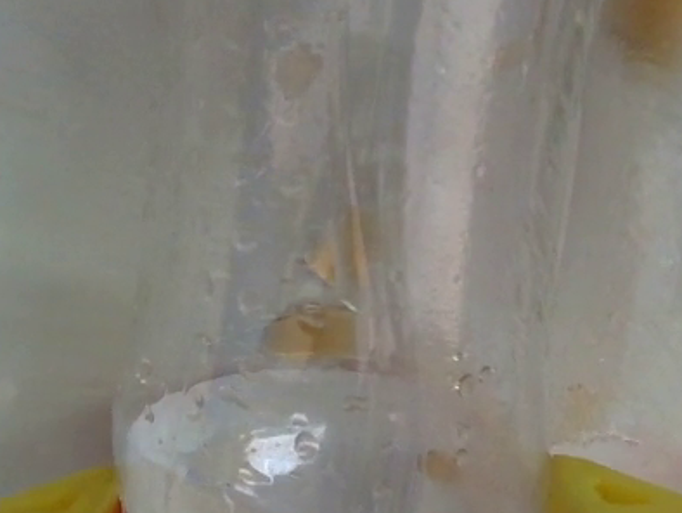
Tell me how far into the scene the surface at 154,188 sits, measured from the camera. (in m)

0.110

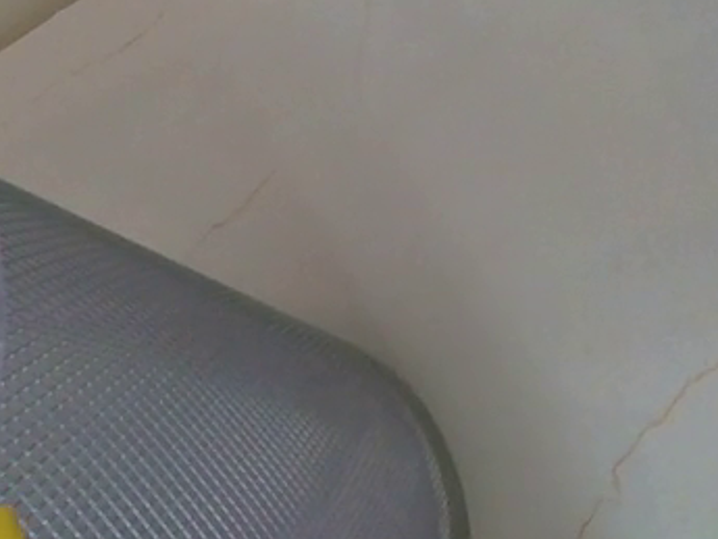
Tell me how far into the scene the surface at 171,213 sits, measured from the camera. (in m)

0.491

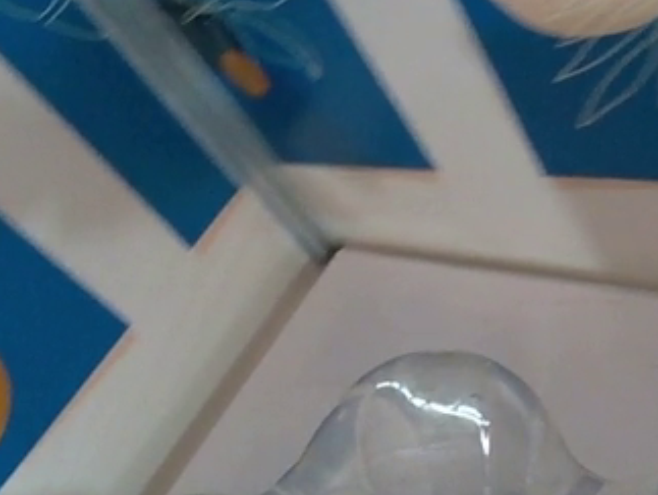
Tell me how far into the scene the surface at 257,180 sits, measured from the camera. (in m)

0.986

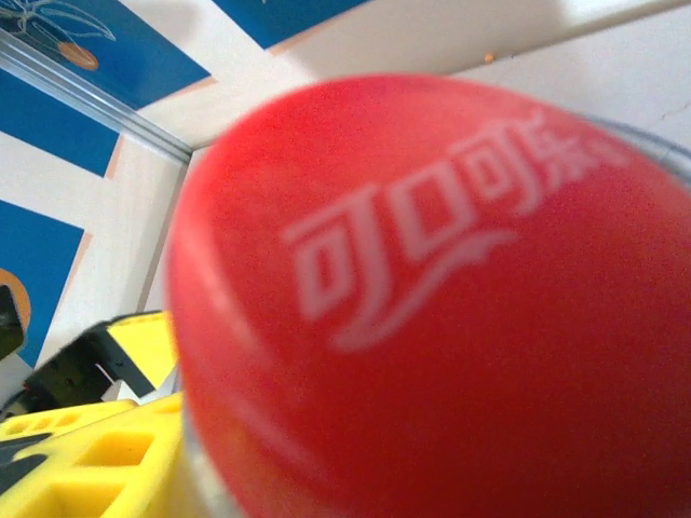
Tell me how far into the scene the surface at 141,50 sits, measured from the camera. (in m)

0.652

